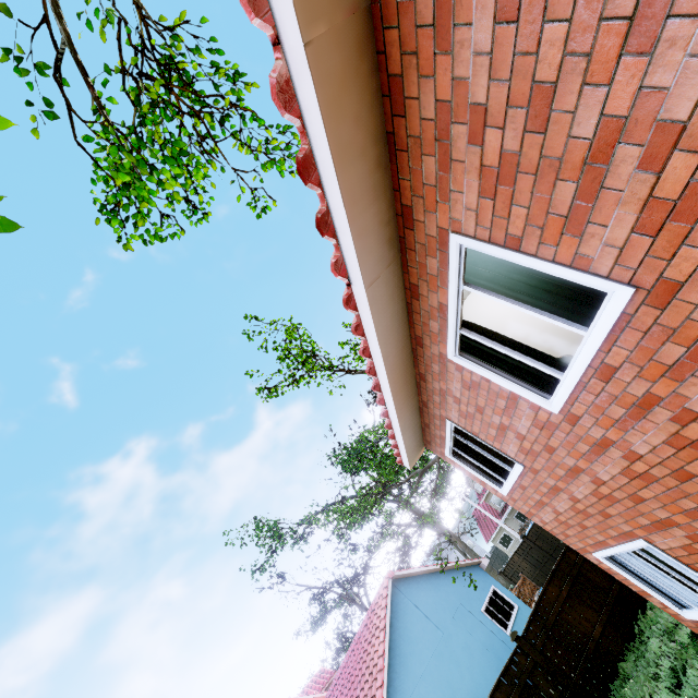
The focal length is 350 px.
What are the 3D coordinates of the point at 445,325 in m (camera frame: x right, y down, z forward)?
(1.15, -0.28, 4.17)

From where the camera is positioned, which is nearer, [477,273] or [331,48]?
[331,48]

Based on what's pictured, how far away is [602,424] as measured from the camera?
11.8 feet

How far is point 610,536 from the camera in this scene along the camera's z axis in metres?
5.32

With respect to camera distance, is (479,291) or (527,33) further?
(479,291)

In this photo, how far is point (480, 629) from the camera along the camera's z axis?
16000 millimetres

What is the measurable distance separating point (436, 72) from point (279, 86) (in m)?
1.04

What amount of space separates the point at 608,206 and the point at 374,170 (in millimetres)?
1666

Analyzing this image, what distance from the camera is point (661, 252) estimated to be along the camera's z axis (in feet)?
6.89

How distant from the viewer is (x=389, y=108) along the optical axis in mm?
2602

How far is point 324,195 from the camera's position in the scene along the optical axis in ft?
9.80

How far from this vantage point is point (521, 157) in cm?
224

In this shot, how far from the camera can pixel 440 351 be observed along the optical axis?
4.71 m

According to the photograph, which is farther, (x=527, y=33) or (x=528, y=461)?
(x=528, y=461)

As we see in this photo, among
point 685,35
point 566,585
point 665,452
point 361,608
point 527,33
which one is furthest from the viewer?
point 361,608

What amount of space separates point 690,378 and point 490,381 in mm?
1987

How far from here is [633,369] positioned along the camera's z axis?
9.33 ft

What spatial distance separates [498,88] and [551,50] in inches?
12.2

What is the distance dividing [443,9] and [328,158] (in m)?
1.02

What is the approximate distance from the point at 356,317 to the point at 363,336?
0.46 metres

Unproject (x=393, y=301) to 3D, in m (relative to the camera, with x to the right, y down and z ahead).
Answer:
(0.52, -0.56, 4.09)

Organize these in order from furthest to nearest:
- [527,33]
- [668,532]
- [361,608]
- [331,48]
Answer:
1. [361,608]
2. [668,532]
3. [331,48]
4. [527,33]

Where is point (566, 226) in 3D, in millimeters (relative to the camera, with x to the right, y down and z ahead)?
(1473, -831, 2363)
